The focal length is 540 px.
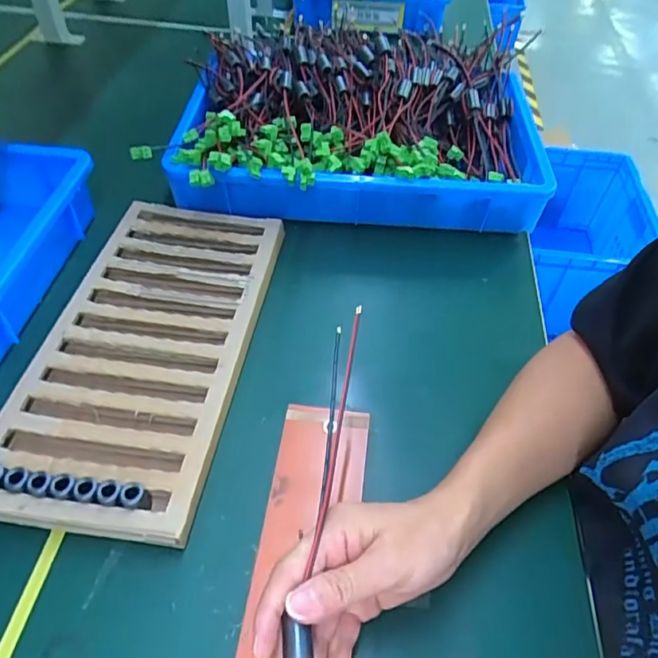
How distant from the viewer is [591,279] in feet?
3.461

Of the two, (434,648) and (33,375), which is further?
(33,375)

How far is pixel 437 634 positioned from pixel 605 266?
2.904ft

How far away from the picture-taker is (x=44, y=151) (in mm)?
569

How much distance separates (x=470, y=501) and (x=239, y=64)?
0.545 m

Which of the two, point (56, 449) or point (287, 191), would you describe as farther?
point (287, 191)

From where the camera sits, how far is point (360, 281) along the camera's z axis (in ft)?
1.952

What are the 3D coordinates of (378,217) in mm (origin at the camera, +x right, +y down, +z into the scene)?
(56, -127, 612)

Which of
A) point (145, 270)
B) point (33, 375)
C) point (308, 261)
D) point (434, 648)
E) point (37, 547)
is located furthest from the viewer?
point (308, 261)

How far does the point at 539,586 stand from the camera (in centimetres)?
38.7

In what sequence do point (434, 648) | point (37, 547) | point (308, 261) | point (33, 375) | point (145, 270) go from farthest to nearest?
point (308, 261), point (145, 270), point (33, 375), point (37, 547), point (434, 648)

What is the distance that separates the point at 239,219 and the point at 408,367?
254mm

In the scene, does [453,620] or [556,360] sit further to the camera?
[556,360]

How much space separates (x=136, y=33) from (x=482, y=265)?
609 mm

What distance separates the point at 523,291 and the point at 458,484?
275 millimetres

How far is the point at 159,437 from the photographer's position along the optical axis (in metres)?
0.437

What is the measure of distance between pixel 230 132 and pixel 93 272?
0.654 ft

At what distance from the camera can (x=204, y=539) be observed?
0.409m

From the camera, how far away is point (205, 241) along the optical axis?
585 millimetres

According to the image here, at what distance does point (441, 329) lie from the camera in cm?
55.1

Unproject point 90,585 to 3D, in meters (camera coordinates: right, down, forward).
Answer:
(-0.169, 0.182, 0.393)

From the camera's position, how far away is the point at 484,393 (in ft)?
1.615

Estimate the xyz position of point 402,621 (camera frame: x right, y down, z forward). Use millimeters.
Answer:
(49, 197, 368)
